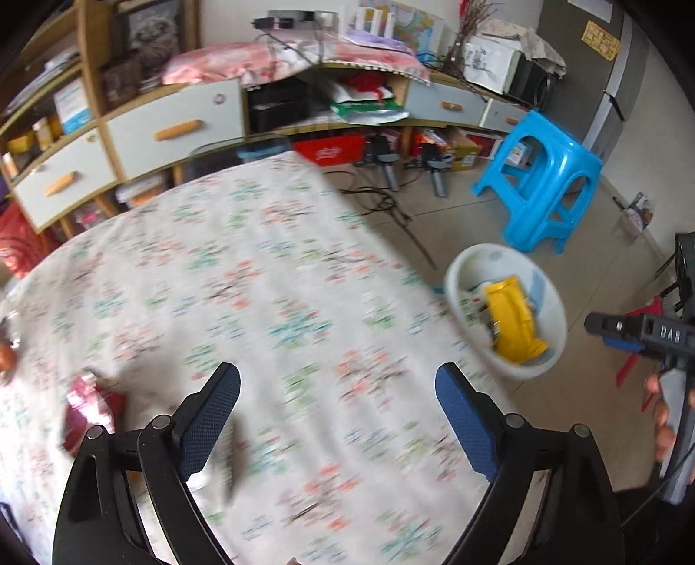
Can you see whether the spot at pixel <143, 187> or the spot at pixel <305, 417> is farther from the camera?

the spot at pixel <143, 187>

Quick sanity check: the spot at pixel <392, 160> more than 660 mm out from the camera? (Y/N)

Y

For this image, is the camera closer to the spot at pixel <277, 484> or not, when compared with the spot at pixel <382, 361>? (Y/N)

Y

Depth reading at the spot at pixel <329, 249>? I need it in millimeters.

roughly 272 mm

Looking at this photo, what's the depth of the spot at pixel <374, 258>? I need it in millimeters.

roughly 272 mm

What's the distance between the spot at pixel <305, 417> and the spot at pixel <277, 484>? I need it in millimeters.

roughly 58 mm

